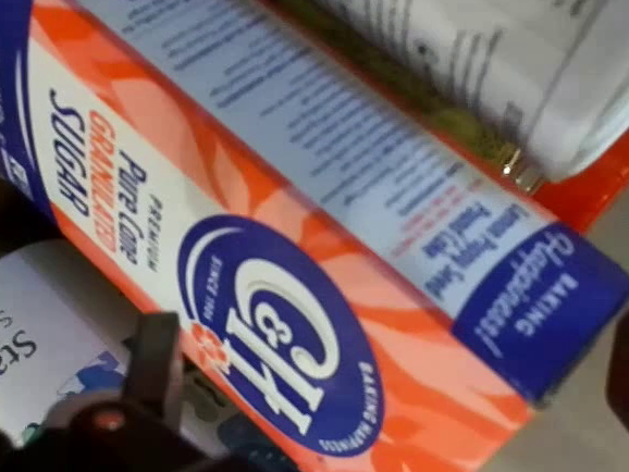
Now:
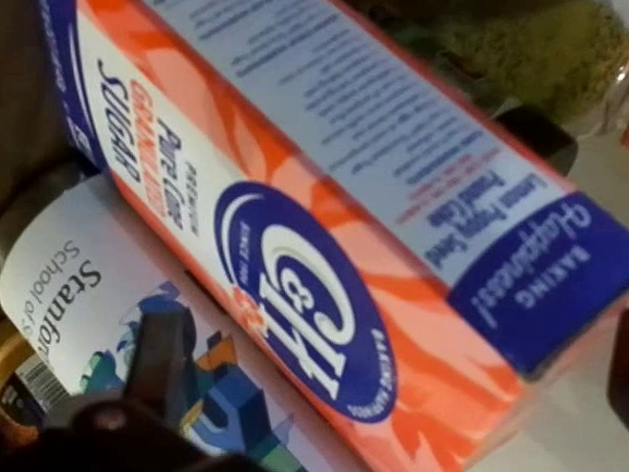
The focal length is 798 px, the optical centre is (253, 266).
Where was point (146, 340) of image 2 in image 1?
on the gripper
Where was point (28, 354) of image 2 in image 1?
out of view
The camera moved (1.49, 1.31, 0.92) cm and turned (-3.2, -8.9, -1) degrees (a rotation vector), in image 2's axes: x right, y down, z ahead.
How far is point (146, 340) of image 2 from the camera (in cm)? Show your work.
Same point in image 1: it moves with the camera, so can't triangulate
Estimated depth ≈ 14.1 cm
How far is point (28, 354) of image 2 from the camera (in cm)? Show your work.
Same point in image 1: out of view, so can't triangulate
Estimated depth ≈ 31.4 cm
